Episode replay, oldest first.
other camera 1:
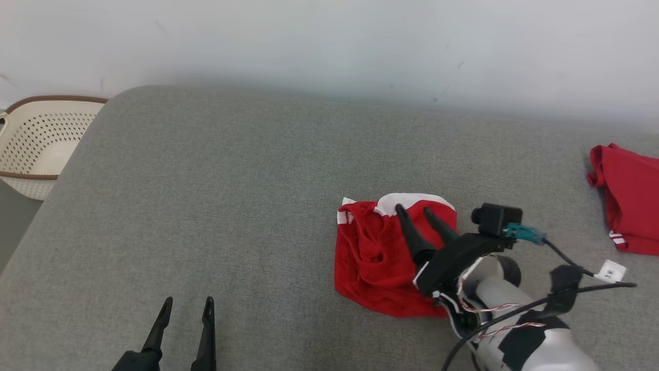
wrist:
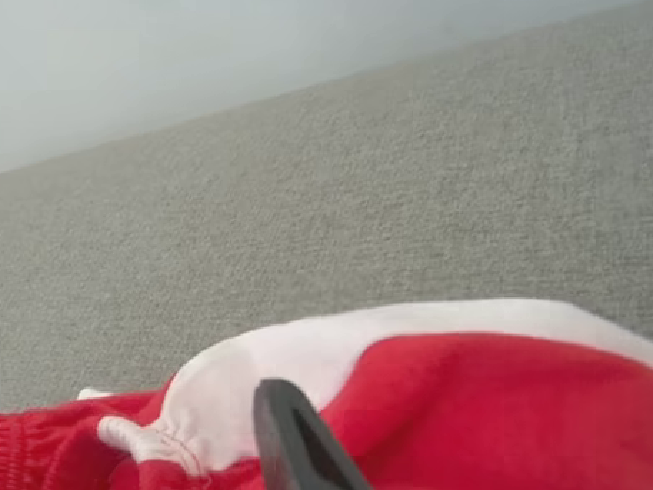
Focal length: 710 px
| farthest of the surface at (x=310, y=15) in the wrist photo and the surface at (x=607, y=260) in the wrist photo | the surface at (x=310, y=15) in the wrist photo |
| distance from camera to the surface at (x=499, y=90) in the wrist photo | 27.2 cm |
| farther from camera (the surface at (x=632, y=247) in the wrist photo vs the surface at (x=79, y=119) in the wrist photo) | the surface at (x=79, y=119) in the wrist photo |
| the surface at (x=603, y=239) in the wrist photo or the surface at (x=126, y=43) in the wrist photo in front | the surface at (x=603, y=239) in the wrist photo |
